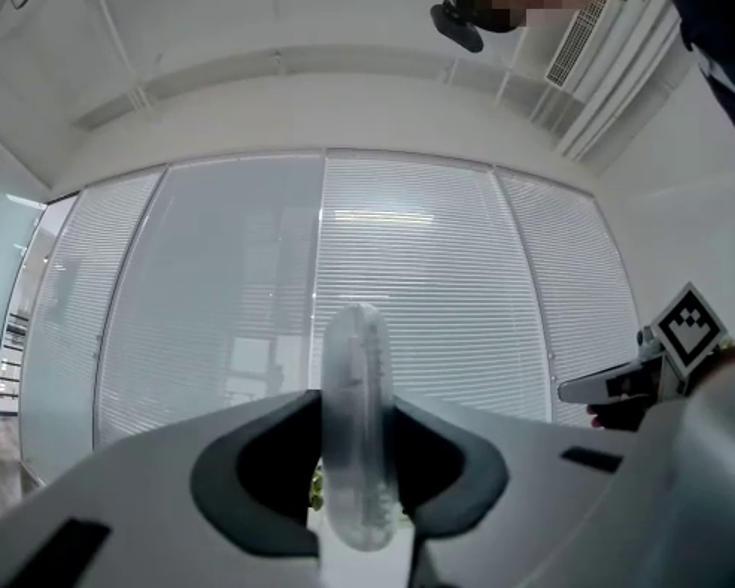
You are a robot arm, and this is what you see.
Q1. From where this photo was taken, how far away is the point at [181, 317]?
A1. 0.743 meters

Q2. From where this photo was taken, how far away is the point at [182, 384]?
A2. 0.670 meters

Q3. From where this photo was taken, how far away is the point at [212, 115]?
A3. 1.090 meters

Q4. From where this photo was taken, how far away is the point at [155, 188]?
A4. 0.898 meters

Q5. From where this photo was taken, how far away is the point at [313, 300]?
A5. 0.852 meters

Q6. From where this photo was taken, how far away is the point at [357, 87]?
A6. 1.289 meters

